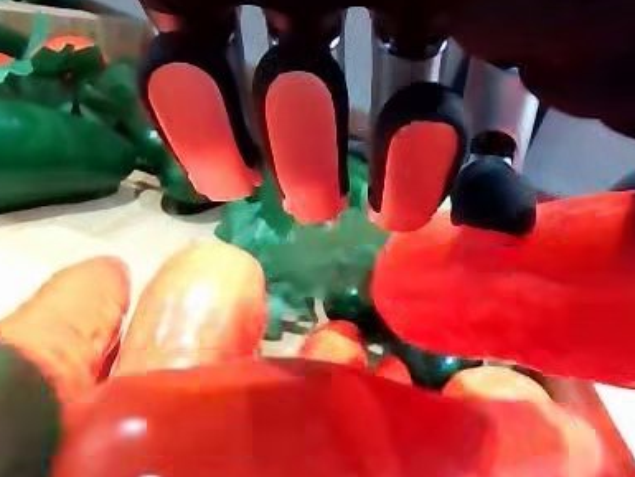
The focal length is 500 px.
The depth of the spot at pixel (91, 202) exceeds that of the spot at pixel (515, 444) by 7.8 inches.
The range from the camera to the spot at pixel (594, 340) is 3.9 inches.
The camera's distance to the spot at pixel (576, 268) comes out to 3.9 inches.
